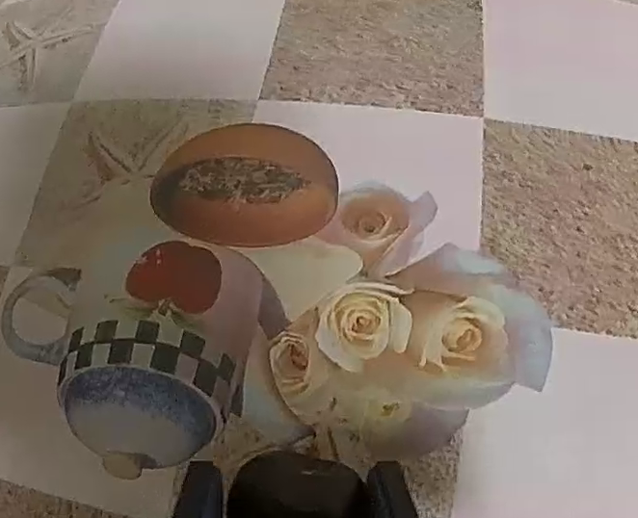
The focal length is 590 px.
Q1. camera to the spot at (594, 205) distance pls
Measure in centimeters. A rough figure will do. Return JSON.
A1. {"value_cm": 15}

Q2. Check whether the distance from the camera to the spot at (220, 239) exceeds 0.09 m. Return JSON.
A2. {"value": true}

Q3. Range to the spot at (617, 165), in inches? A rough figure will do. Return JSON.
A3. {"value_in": 6}

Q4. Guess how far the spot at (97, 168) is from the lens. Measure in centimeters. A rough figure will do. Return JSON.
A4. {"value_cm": 17}

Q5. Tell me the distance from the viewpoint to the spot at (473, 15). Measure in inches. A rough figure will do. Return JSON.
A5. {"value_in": 7}

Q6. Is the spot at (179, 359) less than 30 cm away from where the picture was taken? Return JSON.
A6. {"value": true}

